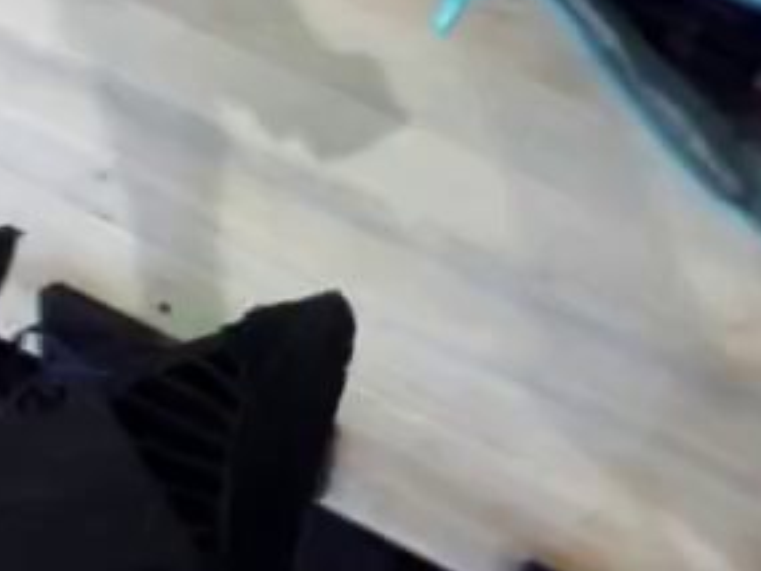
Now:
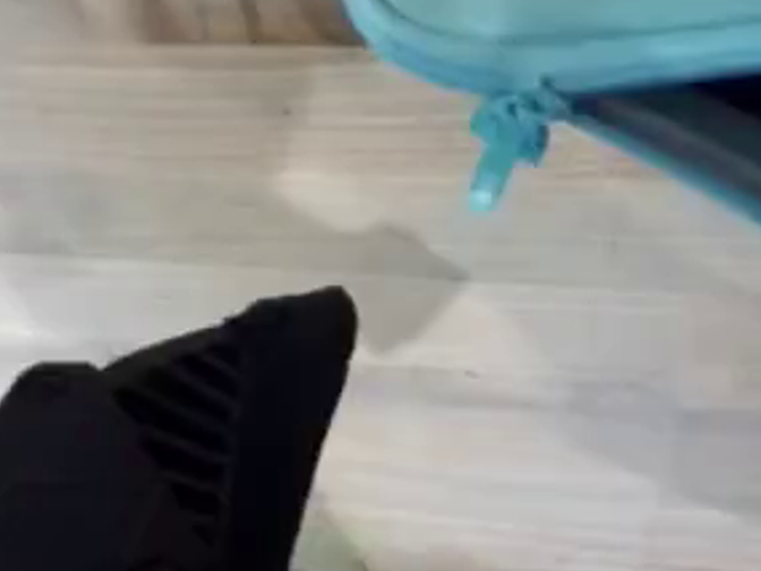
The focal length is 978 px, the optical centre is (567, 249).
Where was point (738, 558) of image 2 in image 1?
[522, 439]
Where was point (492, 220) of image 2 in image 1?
[443, 77]
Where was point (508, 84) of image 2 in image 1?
out of view
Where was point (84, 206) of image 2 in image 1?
out of view
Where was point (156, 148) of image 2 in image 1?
out of view
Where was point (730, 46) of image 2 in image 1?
out of view
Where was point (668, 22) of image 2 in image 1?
out of view
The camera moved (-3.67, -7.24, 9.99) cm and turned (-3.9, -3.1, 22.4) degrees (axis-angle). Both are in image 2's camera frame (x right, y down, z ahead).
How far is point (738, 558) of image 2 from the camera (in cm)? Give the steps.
In image 1: (522, 439)
Lens distortion: small
Without the rotation = (522, 439) rotated by (3.9, 3.1, -22.4) degrees = (636, 365)
Parallax in y = 365 − 558 = -193 px
Pixels from centre = 365 − 249 = 116 px
Depth = (focal length × move down − pixels from centre × move ahead) / parallax = (978 × (-7.24) − 116 × 9.99) / (-193) = (-7080.72 − 1158.84) / (-193) = -8239.56 / (-193) = 42.7 cm
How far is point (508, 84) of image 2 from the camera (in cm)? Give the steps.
In image 1: out of view, so can't triangulate
Depth ≈ 19.5 cm
